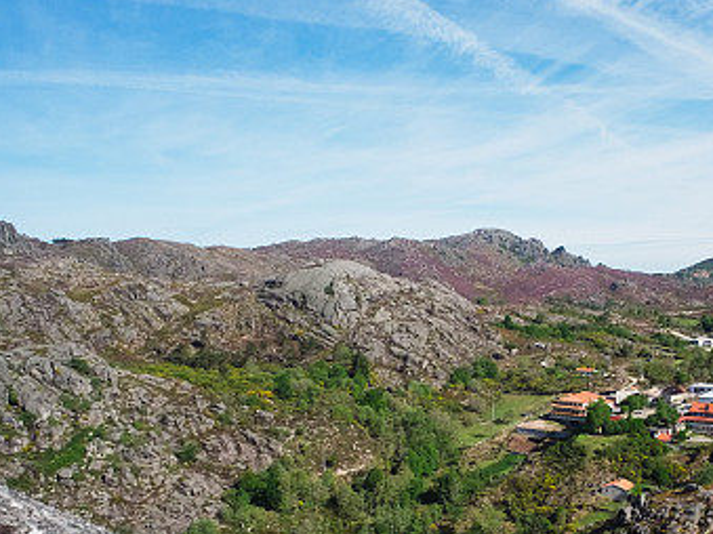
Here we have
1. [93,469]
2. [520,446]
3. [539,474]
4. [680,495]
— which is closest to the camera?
[680,495]

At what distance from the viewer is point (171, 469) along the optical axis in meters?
52.4

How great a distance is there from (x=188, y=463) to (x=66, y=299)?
42449 millimetres

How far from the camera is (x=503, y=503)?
2153 inches

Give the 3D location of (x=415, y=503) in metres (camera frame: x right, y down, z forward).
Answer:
(5.02, 20.41, 56.26)

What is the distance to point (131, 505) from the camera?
4722 cm

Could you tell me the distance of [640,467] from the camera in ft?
194

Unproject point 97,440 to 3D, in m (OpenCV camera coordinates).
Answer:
(-17.46, 12.90, 52.85)

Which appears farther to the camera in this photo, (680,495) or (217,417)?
(217,417)

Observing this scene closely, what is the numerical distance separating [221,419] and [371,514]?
16.3 metres

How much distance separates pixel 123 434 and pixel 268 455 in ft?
35.7

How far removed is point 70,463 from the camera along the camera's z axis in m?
49.7

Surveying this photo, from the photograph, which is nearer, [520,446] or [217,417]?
[217,417]

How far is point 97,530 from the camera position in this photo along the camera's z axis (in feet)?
43.2

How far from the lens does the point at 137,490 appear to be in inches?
1930

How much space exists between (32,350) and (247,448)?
718 inches

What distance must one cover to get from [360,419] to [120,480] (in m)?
28.7

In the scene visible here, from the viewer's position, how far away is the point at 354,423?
71.9 metres

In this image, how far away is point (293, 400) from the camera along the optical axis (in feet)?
241

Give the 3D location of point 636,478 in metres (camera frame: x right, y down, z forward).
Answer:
(25.48, 19.56, 56.60)

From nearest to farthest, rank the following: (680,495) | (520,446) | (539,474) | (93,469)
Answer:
(680,495) → (93,469) → (539,474) → (520,446)

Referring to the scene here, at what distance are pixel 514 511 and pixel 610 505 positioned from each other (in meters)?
8.18

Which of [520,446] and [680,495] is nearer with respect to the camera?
[680,495]
